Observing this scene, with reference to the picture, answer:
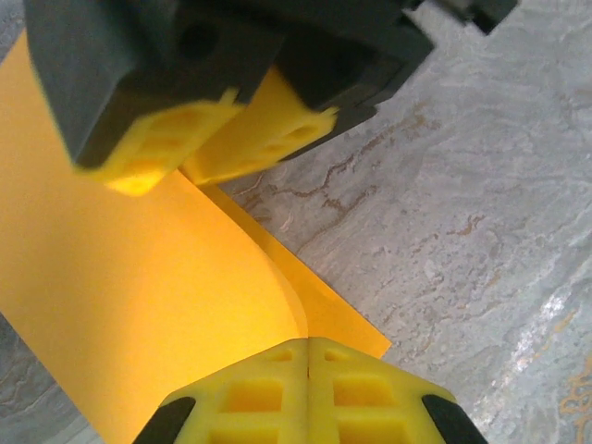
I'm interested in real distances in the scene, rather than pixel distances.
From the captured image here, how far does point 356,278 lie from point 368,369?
7.0 centimetres

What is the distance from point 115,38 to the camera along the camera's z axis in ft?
0.176

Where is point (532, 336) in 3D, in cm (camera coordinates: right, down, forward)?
(8.4, 4.1, 13.1)

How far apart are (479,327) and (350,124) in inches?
3.55

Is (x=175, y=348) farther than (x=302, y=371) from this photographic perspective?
Yes

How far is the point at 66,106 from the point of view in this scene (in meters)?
0.069

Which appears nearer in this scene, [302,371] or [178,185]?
[302,371]

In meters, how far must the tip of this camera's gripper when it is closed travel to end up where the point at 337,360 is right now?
0.017

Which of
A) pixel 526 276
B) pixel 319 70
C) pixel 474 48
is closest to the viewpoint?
pixel 319 70

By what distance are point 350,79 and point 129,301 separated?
11.8 centimetres

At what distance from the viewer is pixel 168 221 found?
0.480 ft

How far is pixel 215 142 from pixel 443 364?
0.365 ft

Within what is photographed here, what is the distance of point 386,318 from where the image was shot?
137 mm

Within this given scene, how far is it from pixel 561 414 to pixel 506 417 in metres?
0.018

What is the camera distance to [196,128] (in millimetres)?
73

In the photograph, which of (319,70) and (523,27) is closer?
(319,70)

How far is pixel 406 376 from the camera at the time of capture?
0.069 metres

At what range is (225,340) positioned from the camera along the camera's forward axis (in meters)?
0.138

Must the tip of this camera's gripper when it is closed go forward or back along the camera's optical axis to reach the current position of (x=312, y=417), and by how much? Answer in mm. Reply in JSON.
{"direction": "back", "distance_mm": 36}

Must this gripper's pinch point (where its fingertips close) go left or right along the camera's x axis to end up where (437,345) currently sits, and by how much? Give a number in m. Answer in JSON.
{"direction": "right", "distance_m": 0.049}

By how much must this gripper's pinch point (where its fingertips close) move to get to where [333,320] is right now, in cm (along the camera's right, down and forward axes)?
(1.1, 0.2, 4.6)

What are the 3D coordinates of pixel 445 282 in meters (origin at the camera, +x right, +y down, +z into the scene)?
(0.055, 0.023, 0.138)

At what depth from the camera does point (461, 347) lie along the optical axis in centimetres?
13.2

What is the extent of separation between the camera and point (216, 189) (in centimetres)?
15.6

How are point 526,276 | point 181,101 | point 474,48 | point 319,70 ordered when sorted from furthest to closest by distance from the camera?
point 474,48 → point 526,276 → point 319,70 → point 181,101

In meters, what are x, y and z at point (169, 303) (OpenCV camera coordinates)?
(-0.051, 0.032, 0.141)
